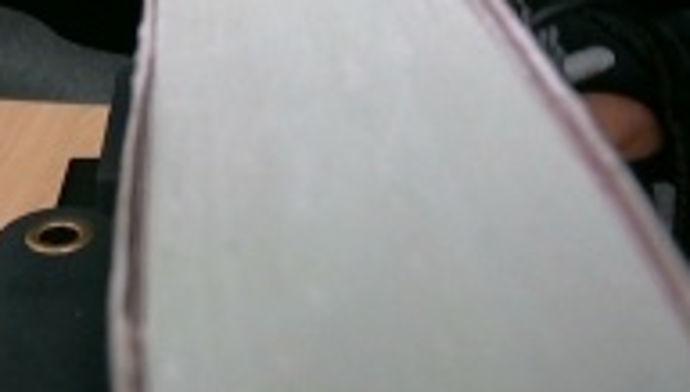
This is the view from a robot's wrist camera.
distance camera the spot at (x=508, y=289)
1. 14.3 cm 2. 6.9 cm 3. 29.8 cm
2.
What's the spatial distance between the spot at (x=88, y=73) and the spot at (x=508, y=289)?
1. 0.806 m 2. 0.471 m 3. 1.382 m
3.
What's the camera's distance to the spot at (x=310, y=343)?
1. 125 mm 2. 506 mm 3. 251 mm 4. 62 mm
4.
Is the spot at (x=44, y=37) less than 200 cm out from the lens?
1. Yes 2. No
1.
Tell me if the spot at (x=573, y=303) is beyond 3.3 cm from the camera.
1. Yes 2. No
1.
